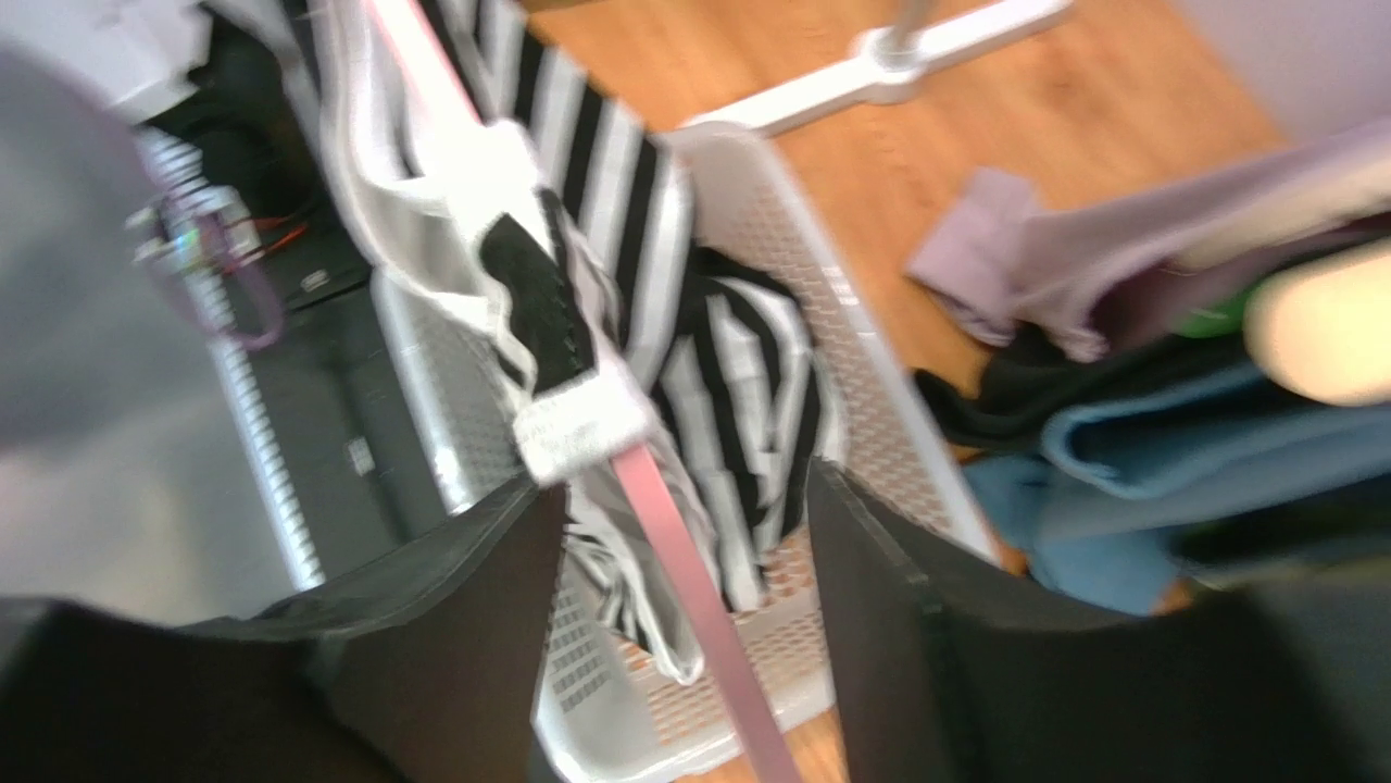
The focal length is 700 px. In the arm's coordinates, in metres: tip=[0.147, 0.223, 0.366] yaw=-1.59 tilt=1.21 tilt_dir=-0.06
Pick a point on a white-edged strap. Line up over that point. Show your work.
White-edged strap: pixel (555, 343)
Where the gripper would land: (644, 576)
Gap right in the image ~ -0.026 m
Gap up in the image ~ 0.020 m
Image right, in the arm's axes = (cos(yaw), sin(yaw)) = (cos(-1.59), sin(-1.59)) = (-0.019, -1.000)
Image up, in the arm's axes = (-sin(yaw), cos(yaw)) = (1.000, -0.019)
Move = gap right * image right + gap up * image up = -0.026 * (-0.019, -1.000) + 0.020 * (1.000, -0.019) = (0.020, 0.026) m
New position = tip + move = (0.147, 0.223) + (0.020, 0.026) = (0.167, 0.249) m
Distance to move = sqrt(0.020**2 + 0.026**2) = 0.033 m
Lined up already (within 0.02 m)? 0.033 >= 0.02, so no
